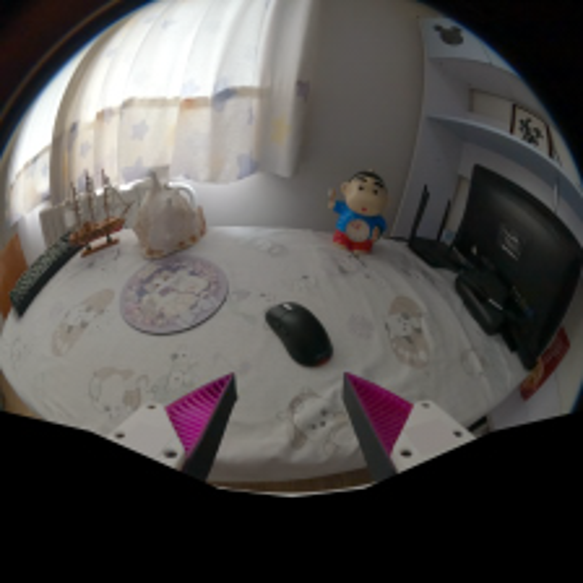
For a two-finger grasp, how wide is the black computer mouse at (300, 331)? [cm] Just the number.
6.1
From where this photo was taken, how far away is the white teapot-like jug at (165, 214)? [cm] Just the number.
42.1
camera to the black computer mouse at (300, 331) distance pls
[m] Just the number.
0.324
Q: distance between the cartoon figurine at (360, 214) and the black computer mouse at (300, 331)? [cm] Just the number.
36.5
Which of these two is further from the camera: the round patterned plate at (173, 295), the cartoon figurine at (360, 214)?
cartoon figurine
